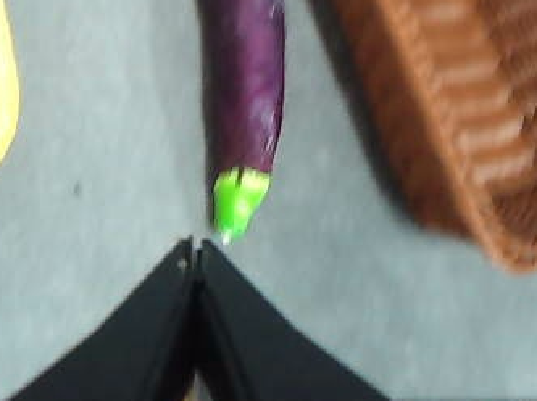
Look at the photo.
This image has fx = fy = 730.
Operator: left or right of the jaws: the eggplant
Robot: right
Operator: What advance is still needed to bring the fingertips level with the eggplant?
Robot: around 0.219 meters
